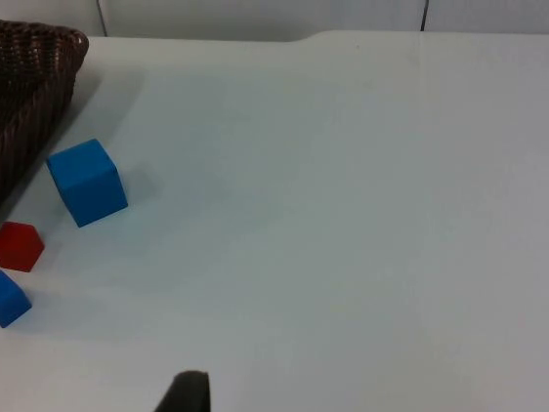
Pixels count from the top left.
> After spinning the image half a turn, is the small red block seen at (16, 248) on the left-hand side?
No
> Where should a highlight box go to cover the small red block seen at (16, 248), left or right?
Left
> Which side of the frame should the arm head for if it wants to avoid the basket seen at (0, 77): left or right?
Right
